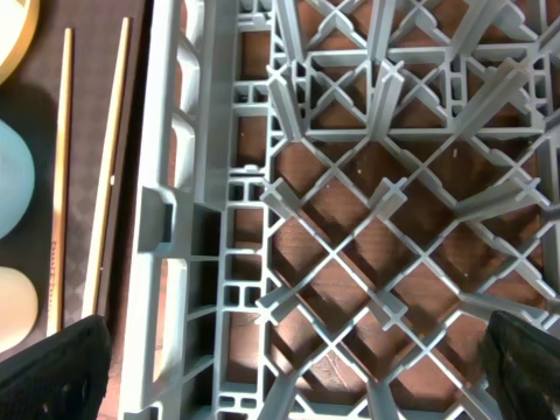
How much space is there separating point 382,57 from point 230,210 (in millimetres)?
140

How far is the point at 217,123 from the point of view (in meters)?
0.235

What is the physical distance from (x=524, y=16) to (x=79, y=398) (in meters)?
0.306

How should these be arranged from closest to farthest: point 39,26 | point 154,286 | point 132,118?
point 154,286 → point 132,118 → point 39,26

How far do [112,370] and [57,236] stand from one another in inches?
4.10

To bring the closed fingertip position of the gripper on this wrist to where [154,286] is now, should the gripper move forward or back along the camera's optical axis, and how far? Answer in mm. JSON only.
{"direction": "forward", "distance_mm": 71}

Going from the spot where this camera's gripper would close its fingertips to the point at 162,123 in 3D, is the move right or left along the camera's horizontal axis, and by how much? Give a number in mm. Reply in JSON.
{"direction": "left", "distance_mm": 56}

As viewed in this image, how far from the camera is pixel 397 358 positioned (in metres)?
0.237

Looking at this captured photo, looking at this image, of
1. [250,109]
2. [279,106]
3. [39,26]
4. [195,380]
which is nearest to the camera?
[279,106]

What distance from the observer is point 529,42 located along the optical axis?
235 mm

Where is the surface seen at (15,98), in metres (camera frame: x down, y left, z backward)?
(-0.089, 0.210, -0.303)

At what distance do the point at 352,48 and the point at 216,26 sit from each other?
0.093m

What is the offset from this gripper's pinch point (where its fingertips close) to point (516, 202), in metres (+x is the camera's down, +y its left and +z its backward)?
(-0.037, -0.096, -0.059)

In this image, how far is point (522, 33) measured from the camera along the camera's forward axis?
233mm

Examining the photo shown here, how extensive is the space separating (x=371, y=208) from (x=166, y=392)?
15.2 centimetres

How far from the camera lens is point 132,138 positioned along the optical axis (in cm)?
28.0

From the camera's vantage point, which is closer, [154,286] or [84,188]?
[154,286]

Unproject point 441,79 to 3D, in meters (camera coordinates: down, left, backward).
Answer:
(-0.085, -0.106, -0.243)

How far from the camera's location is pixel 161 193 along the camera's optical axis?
177 mm

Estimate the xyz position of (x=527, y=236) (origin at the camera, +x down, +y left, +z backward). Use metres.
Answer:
(0.016, -0.155, -0.231)

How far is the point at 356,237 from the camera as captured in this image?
251 mm

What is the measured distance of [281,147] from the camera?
0.825 ft

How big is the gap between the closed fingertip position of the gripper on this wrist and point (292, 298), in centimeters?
13.1

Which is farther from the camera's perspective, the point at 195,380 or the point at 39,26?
the point at 39,26

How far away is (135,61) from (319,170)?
0.536 ft

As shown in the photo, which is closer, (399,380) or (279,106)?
(279,106)

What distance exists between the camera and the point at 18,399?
0.214 ft
